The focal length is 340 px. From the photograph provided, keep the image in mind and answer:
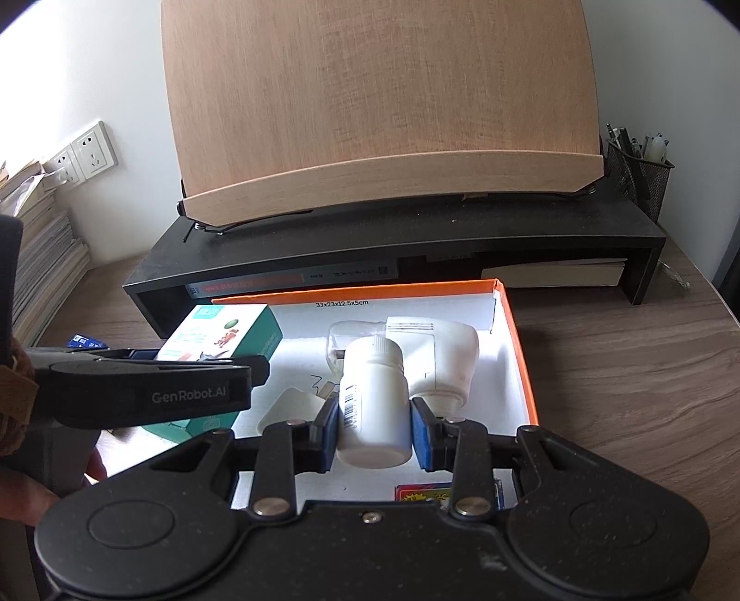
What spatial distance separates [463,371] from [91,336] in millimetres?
456

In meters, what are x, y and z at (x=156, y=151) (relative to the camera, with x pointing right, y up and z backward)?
(-0.305, 0.245, -0.374)

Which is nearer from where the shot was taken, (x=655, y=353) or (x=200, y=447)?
(x=200, y=447)

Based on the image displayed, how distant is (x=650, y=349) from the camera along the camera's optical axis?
8.50 inches

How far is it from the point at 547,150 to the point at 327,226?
19.3 centimetres

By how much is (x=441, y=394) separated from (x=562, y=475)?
124 mm

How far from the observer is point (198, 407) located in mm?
116

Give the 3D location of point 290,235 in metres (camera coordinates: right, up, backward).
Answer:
(-0.064, 0.071, -0.265)

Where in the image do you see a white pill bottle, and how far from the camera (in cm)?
(375, 397), 12.8 cm

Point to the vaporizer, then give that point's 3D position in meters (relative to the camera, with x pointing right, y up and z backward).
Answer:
(439,356), at (0.038, -0.018, -0.192)

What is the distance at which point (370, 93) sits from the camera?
9.02 inches

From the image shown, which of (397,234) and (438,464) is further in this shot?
(397,234)

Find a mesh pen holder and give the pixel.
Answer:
[640,175]

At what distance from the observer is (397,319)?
8.16 inches

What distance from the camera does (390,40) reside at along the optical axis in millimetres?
203

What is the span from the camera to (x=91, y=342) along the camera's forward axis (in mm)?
287

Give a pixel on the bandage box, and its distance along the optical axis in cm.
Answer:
(222,337), 19.6 cm

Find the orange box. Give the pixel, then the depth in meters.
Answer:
(518, 351), 0.183 meters

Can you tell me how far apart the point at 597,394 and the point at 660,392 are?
0.197 ft

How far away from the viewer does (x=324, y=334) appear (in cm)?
27.4

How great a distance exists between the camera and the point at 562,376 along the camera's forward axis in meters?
0.221

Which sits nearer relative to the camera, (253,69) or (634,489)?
(634,489)
